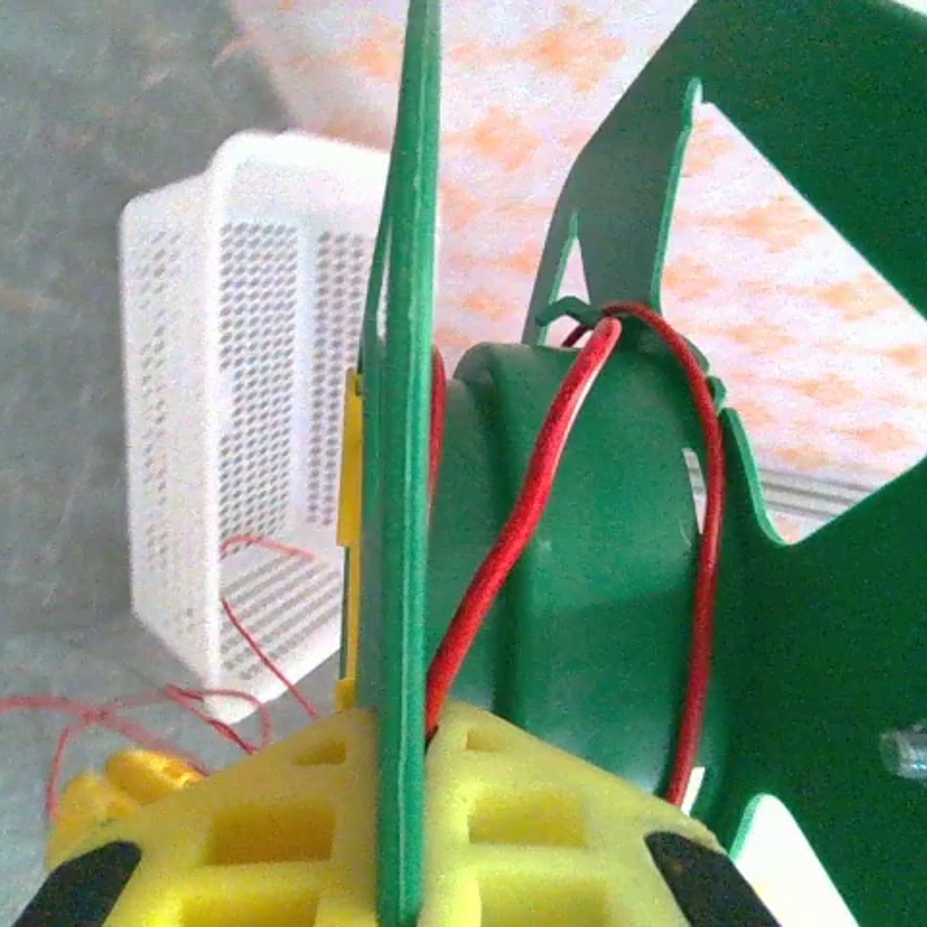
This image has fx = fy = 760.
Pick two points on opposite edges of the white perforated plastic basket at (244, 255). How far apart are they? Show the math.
Real span ≈ 31.1 cm
Edge pixels: (205, 684), (259, 136)
Span in pixels = √((259 − 205)² + (684 − 136)²) = 551 px
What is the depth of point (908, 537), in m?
0.095
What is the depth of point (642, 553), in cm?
12.5
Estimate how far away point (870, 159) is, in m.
0.111
